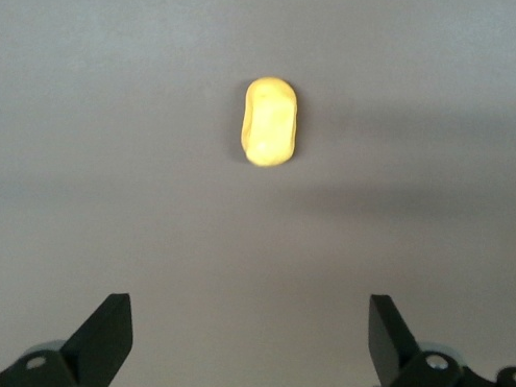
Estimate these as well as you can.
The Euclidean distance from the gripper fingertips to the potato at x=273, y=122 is 261 mm.
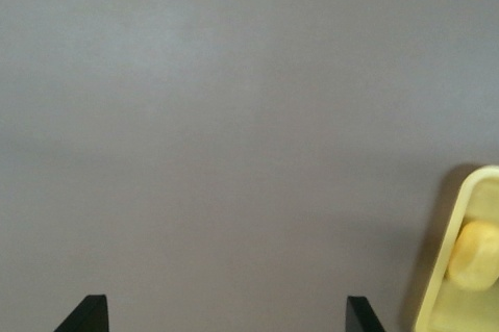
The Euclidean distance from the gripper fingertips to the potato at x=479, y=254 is 445 mm.
